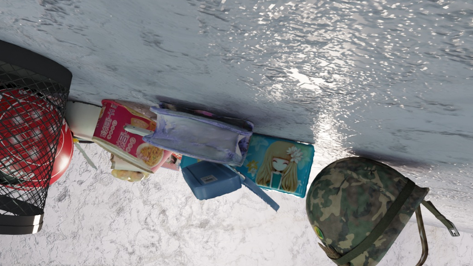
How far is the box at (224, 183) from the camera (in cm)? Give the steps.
Opposite edges: (181, 167), (279, 207)
Actual size ≈ 15.4 cm
Apparent size = √((279 − 181)² + (207 − 167)²) = 106 px
Focal length ≈ 420 px
Depth = focal length × actual size ÷ apparent size = 420 × 15.4 ÷ 106 = 61.0 cm
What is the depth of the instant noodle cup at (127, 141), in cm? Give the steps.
Opposite edges: (101, 108), (170, 155)
Actual size ≈ 16.2 cm
Apparent size = √((170 − 101)² + (155 − 108)²) = 83 px
Depth = focal length × actual size ÷ apparent size = 420 × 16.2 ÷ 83 = 82.0 cm
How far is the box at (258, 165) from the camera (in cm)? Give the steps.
Opposite edges: (183, 155), (307, 183)
Actual size ≈ 23.8 cm
Apparent size = √((307 − 183)² + (183 − 155)²) = 127 px
Depth = focal length × actual size ÷ apparent size = 420 × 23.8 ÷ 127 = 78.7 cm
